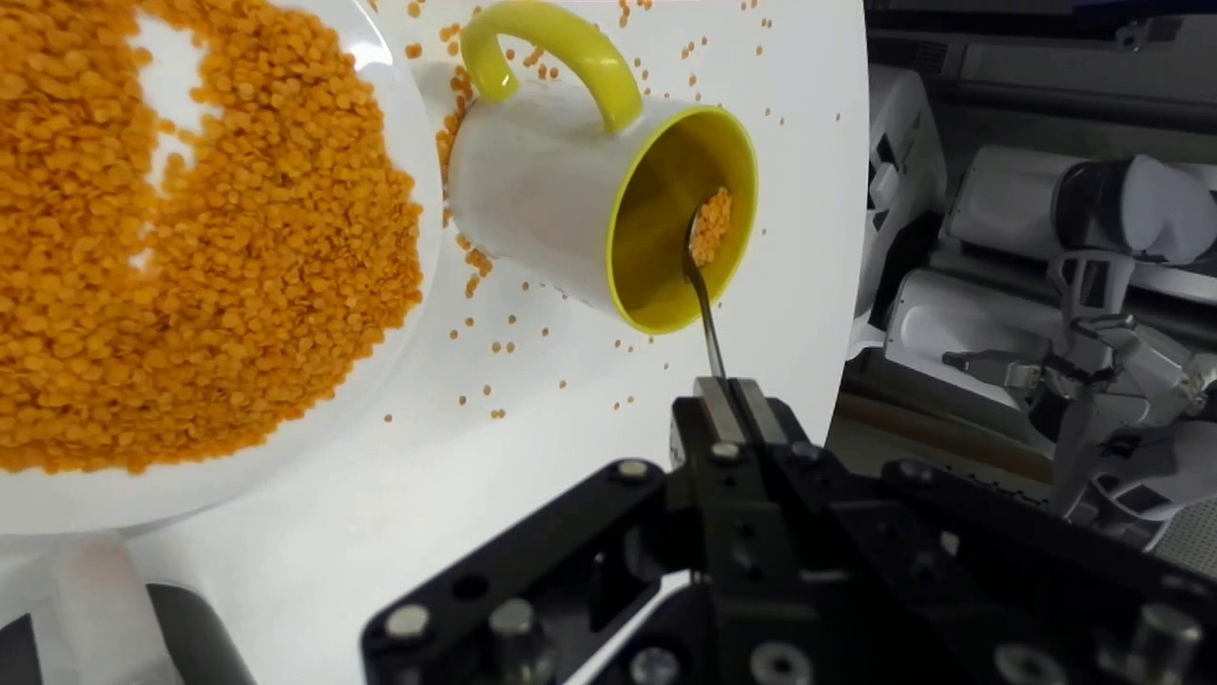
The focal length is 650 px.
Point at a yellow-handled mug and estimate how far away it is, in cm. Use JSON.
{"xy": [585, 174], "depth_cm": 20.7}
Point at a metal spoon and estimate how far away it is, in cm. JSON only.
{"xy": [686, 258], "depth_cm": 25.6}
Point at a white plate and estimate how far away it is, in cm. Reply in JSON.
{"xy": [65, 502], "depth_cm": 19.4}
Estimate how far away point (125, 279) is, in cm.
19.1
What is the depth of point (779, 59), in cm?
39.5
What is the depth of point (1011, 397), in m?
1.511
